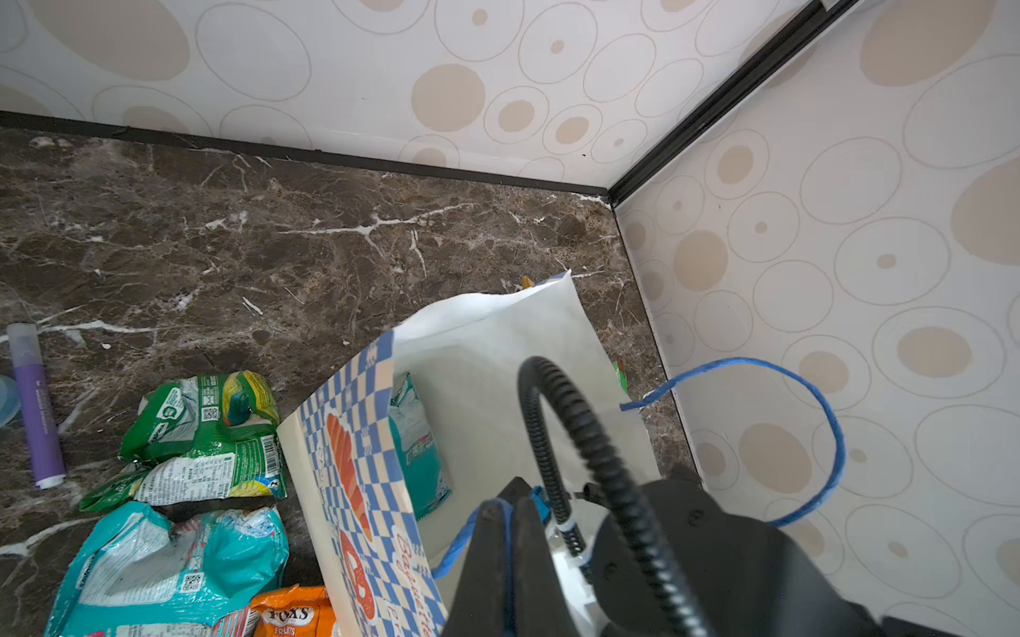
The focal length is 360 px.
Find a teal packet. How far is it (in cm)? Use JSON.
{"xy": [419, 458], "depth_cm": 39.6}
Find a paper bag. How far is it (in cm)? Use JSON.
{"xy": [373, 595], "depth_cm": 20.4}
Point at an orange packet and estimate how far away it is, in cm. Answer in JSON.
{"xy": [295, 611], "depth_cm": 30.7}
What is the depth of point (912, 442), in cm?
45.1
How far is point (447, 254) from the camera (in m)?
0.535
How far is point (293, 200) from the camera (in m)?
0.456
